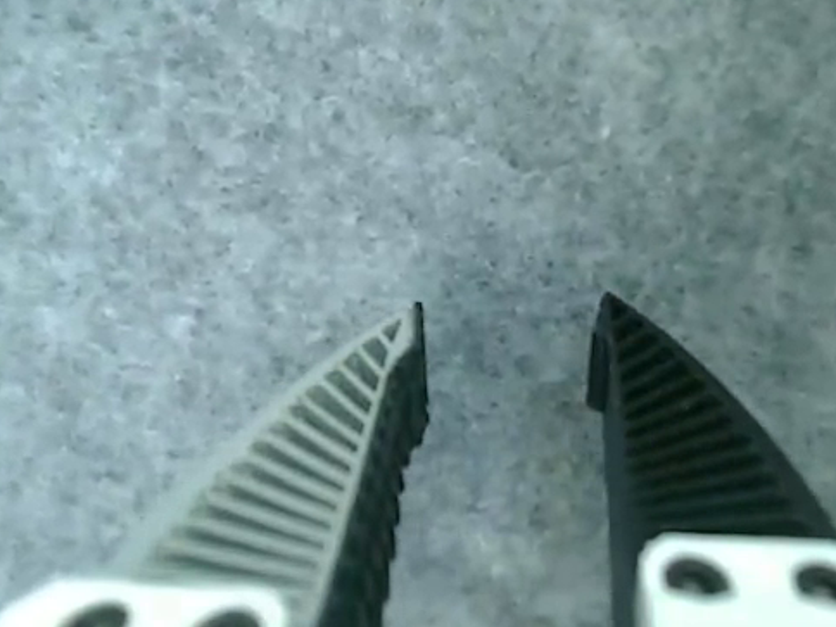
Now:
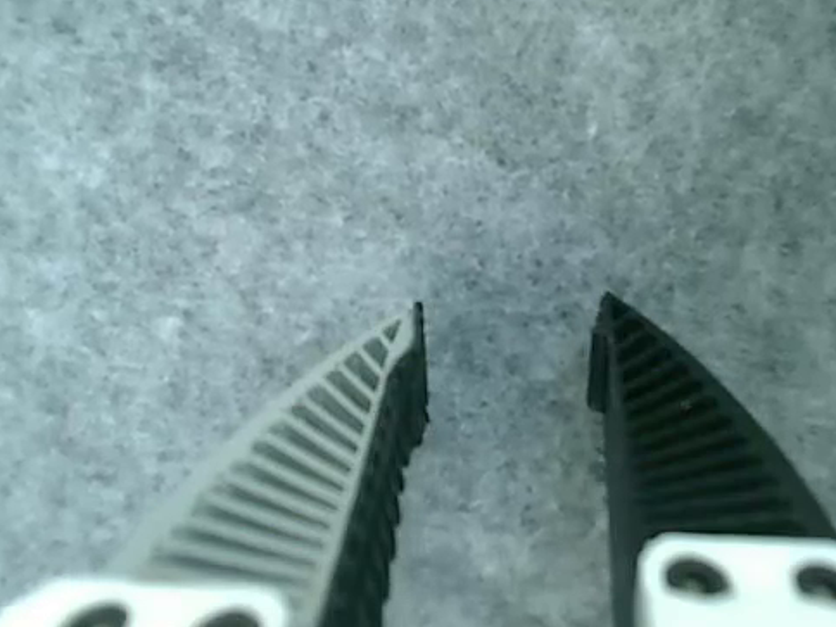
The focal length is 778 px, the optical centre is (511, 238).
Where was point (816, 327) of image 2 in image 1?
[826, 330]
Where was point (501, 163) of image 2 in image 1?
[514, 164]
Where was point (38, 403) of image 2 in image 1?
[50, 400]
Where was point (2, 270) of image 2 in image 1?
[15, 267]
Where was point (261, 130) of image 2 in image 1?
[275, 129]
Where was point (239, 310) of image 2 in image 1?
[250, 308]
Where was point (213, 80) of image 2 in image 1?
[227, 79]
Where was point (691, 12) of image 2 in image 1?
[705, 15]
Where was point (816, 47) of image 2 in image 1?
[829, 50]
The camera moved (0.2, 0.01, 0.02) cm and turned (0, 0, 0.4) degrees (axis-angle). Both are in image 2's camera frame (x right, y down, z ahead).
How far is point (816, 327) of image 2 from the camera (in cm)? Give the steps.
In image 1: (826, 330)
Lens distortion: small
With the camera's turn undone = (826, 330) rotated by (0, 0, -0.4) degrees = (827, 328)
Shift in x = 827 - 816 = 11 px
Pixels from centre = 827 - 511 = 316 px
Depth = (focal length * move right - pixels from centre * move ahead) / shift = (778 * 0.2 - 316 * 0.02) / 11 = (155.6 - 6.32) / 11 = 149.28 / 11 = 13.6 cm
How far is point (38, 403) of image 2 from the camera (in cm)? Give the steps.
In image 1: (50, 400)
Lens distortion: small
With the camera's turn undone = (50, 400) rotated by (0, 0, -0.4) degrees = (51, 403)
Shift in x = 51 - 38 = 13 px
Pixels from centre = 51 - 511 = -460 px
Depth = (focal length * move right - pixels from centre * move ahead) / shift = (778 * 0.2 - (-460) * 0.02) / 13 = (155.6 - (-9.2)) / 13 = 164.8 / 13 = 12.7 cm
